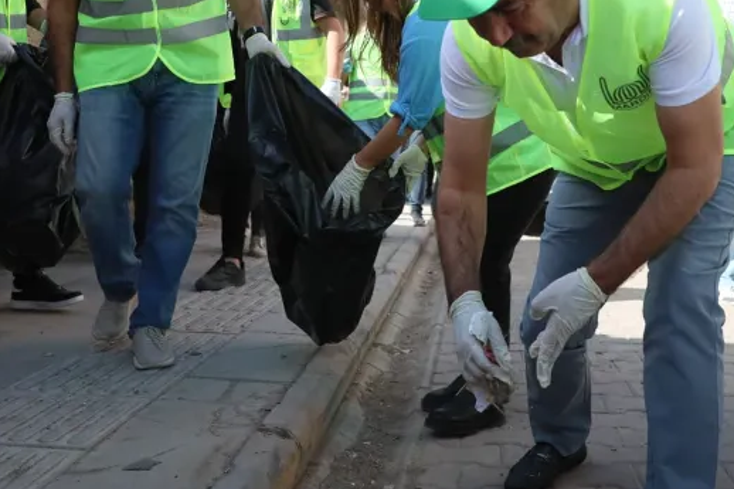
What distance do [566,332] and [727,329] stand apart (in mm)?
3103

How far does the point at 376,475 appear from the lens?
10.7 feet

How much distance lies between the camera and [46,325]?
14.8ft

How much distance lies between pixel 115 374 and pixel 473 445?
1207mm

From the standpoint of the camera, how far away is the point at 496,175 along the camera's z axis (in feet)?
11.6

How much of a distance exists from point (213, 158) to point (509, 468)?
284cm

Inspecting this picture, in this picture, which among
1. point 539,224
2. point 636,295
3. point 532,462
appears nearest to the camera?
point 532,462

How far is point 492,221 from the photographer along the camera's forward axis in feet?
11.9

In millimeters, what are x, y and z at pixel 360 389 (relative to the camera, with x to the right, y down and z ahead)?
(-23, 540, 4151)

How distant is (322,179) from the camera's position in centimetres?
377

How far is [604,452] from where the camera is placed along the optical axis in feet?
10.7

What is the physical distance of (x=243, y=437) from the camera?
296 cm

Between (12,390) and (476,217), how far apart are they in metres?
1.71

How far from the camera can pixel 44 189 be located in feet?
13.3

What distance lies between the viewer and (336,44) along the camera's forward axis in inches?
231

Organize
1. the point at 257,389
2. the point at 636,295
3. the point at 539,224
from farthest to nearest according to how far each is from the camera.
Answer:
the point at 539,224, the point at 636,295, the point at 257,389

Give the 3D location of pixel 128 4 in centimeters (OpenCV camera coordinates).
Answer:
(-81, -81, 369)

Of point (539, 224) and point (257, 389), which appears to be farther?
point (539, 224)

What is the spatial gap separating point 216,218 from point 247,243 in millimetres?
1687

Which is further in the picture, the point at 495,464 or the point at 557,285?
the point at 495,464

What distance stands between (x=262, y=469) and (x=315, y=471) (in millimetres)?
513

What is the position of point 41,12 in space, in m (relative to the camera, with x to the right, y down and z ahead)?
(-1.50, -1.07, 5.01)

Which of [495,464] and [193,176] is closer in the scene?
[495,464]
